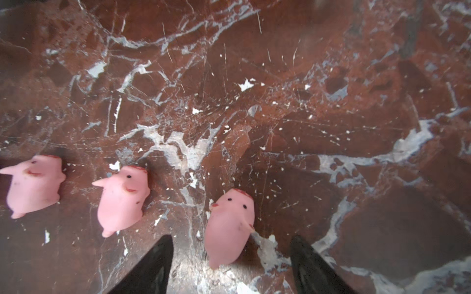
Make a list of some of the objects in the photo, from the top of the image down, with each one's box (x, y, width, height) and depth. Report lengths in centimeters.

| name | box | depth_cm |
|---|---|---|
| pink pig toy | [92, 166, 58, 72] | 12.2 |
| pink pig toy | [204, 188, 51, 81] | 10.9 |

